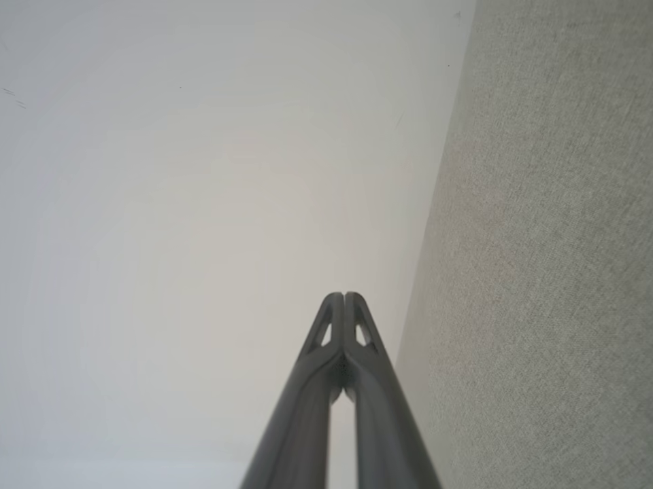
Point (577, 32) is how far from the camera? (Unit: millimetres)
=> Close to 163 millimetres.
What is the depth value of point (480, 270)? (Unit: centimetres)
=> Its depth is about 25.1 centimetres.
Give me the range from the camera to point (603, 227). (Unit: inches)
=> It's 5.6 inches away.
